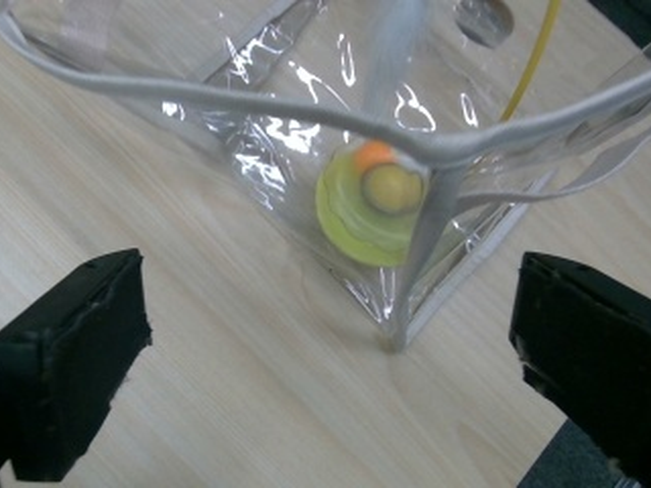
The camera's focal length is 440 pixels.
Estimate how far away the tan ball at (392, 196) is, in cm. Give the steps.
True size ≈ 3.8 cm
Opposite edges: (392, 163), (392, 214)
Size in the image = 214 − 163 = 51 px
Depth = focal length × true size / size in the image = 440 × 3.8 / 51 = 32.8 cm
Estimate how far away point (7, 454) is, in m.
0.064
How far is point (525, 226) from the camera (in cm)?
33.8
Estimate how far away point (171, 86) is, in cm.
16.5
